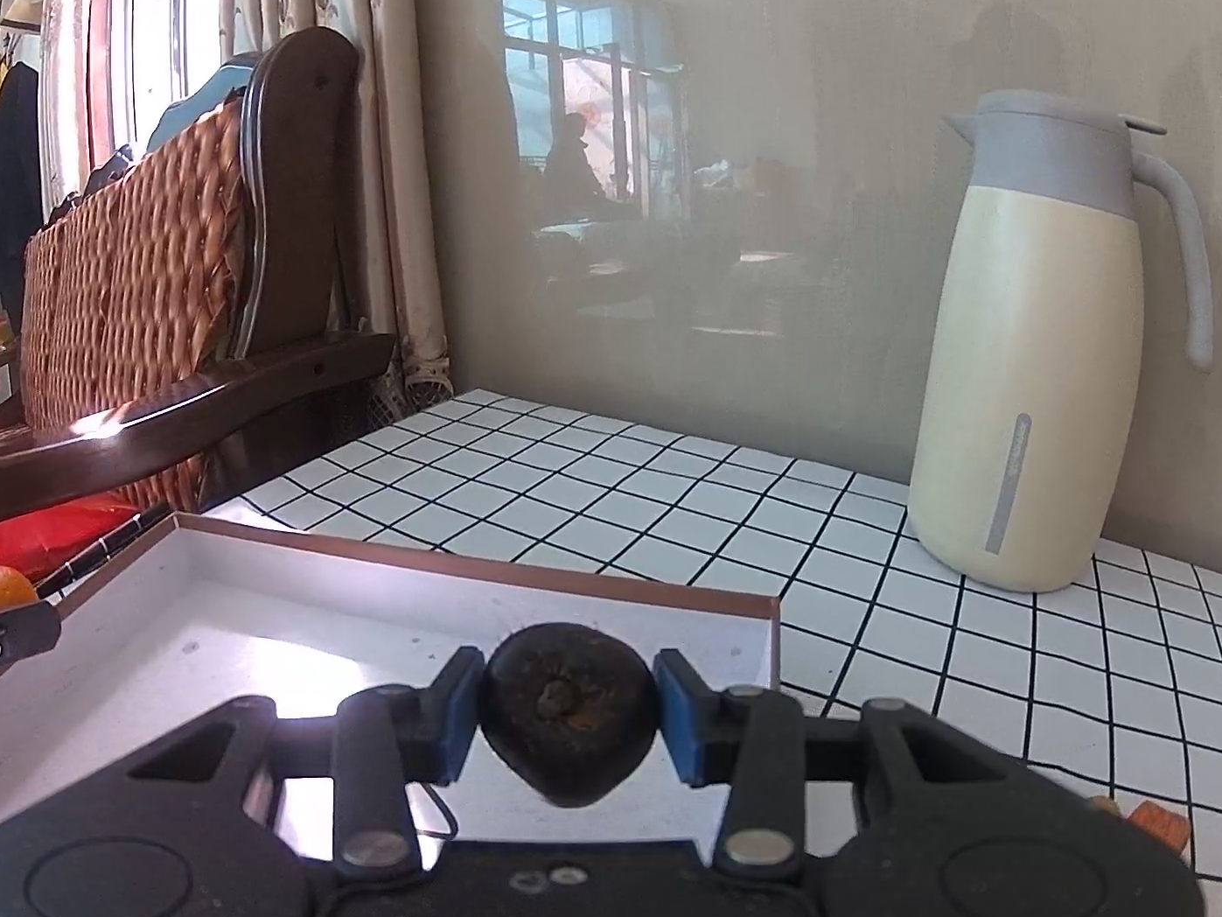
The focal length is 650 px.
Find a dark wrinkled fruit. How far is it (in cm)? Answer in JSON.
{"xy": [569, 725], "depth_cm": 12.0}
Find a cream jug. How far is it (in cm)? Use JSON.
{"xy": [1042, 352], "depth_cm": 25.2}
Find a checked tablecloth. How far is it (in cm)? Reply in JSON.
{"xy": [674, 483], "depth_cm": 44.3}
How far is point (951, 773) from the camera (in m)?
0.07
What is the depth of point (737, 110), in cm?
41.5
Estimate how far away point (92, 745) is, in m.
0.23
